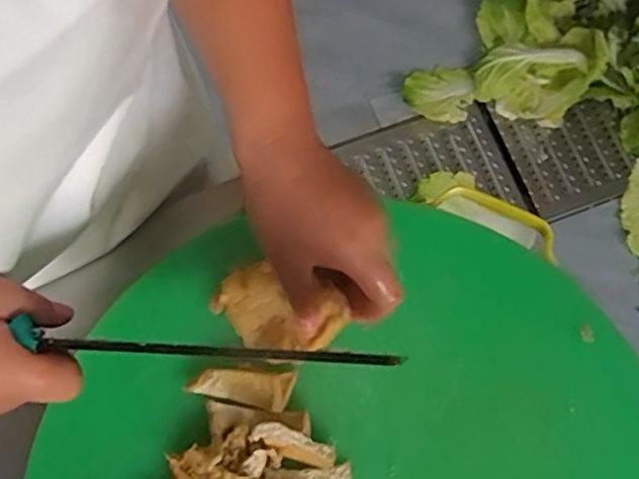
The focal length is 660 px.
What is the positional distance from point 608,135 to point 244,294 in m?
1.258

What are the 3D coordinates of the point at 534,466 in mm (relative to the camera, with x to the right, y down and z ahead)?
(137, 145, 419)

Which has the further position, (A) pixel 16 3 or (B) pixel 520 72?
(B) pixel 520 72

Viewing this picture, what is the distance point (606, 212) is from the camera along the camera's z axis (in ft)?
4.654

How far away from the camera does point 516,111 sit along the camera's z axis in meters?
1.406

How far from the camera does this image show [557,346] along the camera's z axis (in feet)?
1.435

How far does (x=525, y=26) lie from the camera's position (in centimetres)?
148.1

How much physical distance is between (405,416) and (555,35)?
129.1 centimetres

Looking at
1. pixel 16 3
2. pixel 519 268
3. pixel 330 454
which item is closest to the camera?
pixel 16 3

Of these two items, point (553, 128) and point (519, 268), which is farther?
point (553, 128)

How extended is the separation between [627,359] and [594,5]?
1.352 m

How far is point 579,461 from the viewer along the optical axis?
16.40 inches

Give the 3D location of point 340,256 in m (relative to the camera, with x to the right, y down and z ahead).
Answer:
(0.012, 0.010, 0.375)

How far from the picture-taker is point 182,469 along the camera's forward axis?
0.395 metres

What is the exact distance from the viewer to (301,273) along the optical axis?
39.5 cm

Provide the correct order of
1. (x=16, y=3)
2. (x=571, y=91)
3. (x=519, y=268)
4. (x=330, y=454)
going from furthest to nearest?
(x=571, y=91), (x=519, y=268), (x=330, y=454), (x=16, y=3)

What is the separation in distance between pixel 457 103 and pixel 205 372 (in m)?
1.145

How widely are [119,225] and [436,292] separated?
226 mm

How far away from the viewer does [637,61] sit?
4.732 ft

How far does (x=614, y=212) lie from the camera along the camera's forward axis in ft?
4.634

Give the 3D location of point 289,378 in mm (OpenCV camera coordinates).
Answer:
(-19, 89, 418)

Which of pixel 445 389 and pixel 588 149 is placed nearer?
pixel 445 389

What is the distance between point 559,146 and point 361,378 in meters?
1.145
